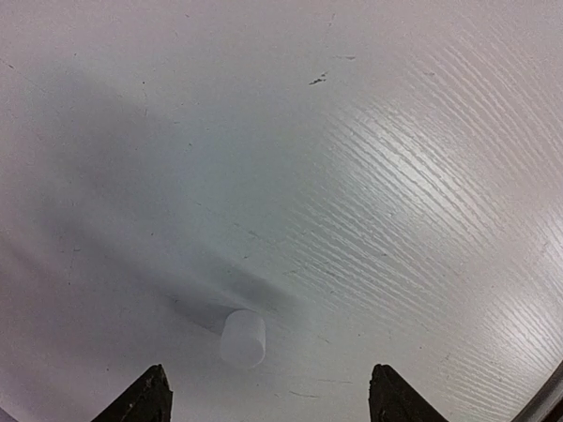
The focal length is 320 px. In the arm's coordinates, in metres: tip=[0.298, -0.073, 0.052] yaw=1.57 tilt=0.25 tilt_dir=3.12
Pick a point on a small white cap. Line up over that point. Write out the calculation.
Small white cap: at (242, 338)
Where the gripper would land: (271, 310)
Offset right in the picture ≈ -0.012 m
Offset up in the picture ≈ -0.005 m
Picture right, in the arm's axes = (cos(yaw), sin(yaw)) = (cos(1.57), sin(1.57)) = (0.001, 1.000)
Picture up, in the arm's axes = (-sin(yaw), cos(yaw)) = (-1.000, 0.001)
Move = offset right · picture right + offset up · picture up = -0.012 · (0.001, 1.000) + (-0.005) · (-1.000, 0.001) = (0.005, -0.012) m
Goal = tip + move = (0.298, -0.073) + (0.005, -0.012) = (0.303, -0.085) m
Distance to move = √(0.005² + (-0.012)²) = 0.013 m
Lined up to begin with (within 0.02 m)? 0.013 < 0.02, so yes
